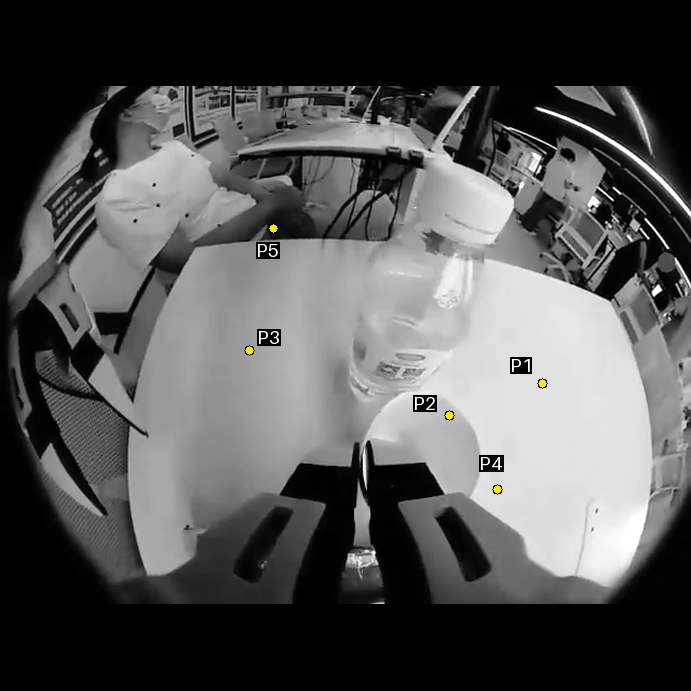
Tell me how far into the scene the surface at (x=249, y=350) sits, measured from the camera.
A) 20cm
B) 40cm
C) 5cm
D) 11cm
A) 20cm
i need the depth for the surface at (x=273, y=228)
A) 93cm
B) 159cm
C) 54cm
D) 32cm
C) 54cm
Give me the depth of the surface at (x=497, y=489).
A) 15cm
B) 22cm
A) 15cm
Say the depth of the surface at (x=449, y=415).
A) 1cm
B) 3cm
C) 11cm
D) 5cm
C) 11cm
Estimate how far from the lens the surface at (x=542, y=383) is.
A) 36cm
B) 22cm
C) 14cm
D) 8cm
B) 22cm
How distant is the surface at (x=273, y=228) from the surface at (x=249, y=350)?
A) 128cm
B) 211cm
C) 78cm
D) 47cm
D) 47cm
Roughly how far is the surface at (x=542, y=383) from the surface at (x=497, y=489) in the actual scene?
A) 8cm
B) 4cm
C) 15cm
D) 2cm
C) 15cm
